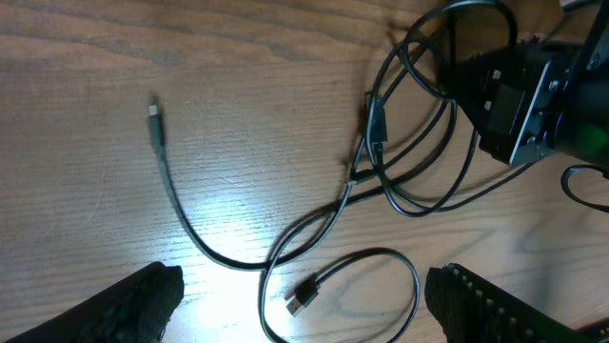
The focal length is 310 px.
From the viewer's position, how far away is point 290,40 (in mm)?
223

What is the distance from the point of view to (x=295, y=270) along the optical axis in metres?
0.28

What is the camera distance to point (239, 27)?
211 millimetres

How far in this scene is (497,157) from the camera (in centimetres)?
18.9

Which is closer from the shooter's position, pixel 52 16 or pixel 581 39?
pixel 52 16

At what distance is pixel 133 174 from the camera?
0.21 meters

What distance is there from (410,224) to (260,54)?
206 mm

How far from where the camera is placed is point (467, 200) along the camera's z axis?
315mm

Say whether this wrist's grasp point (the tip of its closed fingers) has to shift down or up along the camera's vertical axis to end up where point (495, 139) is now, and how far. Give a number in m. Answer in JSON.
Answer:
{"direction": "up", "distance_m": 0.053}

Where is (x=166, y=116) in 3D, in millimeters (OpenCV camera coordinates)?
(-96, -38, 212)

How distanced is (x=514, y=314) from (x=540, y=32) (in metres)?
0.33

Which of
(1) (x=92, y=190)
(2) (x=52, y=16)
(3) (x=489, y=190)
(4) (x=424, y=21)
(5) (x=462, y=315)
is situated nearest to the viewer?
(5) (x=462, y=315)

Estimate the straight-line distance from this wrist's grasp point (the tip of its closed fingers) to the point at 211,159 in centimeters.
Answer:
15.6

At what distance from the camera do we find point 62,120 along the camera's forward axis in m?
0.19

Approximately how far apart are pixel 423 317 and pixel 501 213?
0.14m

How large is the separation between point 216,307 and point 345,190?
149mm

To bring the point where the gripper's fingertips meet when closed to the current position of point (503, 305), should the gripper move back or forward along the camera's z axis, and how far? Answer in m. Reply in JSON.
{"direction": "back", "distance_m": 0.027}

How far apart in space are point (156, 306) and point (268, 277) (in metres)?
0.19

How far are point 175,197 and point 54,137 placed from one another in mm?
83

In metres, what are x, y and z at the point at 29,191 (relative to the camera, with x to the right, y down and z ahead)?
(-0.180, 0.012, 0.199)

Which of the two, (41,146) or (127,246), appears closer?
(41,146)

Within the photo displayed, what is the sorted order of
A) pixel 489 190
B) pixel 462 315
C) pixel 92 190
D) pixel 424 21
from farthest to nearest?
pixel 489 190 > pixel 424 21 > pixel 92 190 > pixel 462 315

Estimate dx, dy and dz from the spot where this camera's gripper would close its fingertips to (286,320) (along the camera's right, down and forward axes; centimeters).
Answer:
(-1.7, 10.5, 19.2)

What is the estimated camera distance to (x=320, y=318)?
0.978 ft

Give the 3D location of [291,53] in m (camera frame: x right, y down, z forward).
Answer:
(-0.011, -0.086, 0.225)

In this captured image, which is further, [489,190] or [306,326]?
[489,190]

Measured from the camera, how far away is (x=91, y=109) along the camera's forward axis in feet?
0.65
